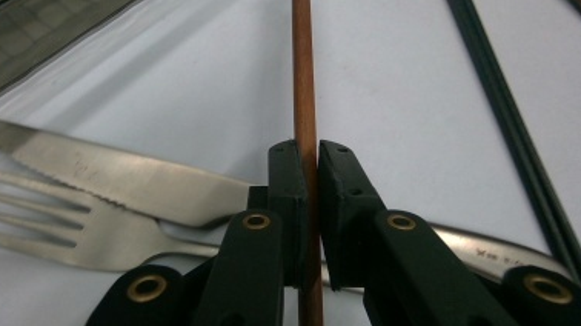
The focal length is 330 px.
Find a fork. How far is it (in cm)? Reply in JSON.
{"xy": [105, 237], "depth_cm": 11.4}
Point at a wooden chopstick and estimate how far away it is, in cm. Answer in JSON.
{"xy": [311, 309], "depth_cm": 8.4}
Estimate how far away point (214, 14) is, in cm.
16.4
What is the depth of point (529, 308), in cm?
5.2
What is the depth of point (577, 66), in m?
0.18
